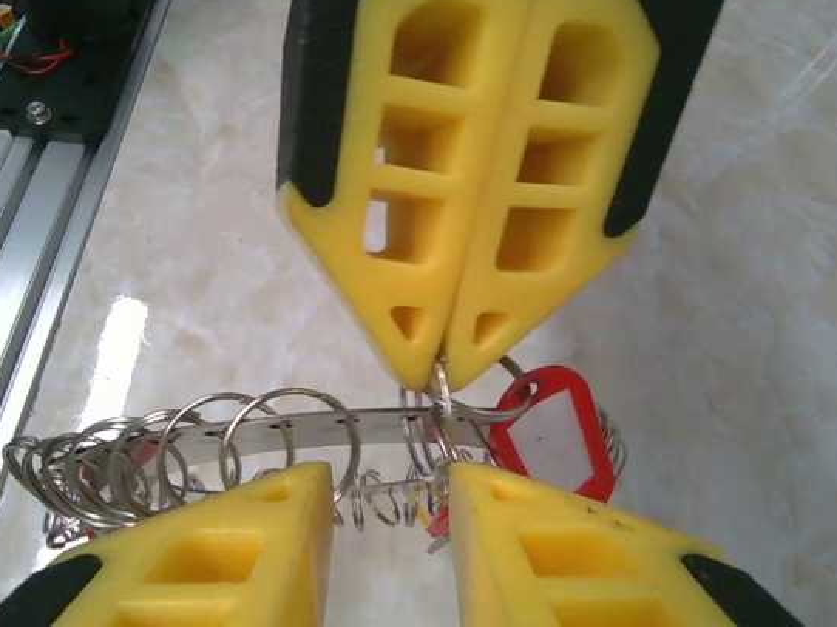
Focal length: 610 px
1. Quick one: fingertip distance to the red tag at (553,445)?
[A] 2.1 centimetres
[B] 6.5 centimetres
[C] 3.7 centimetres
C
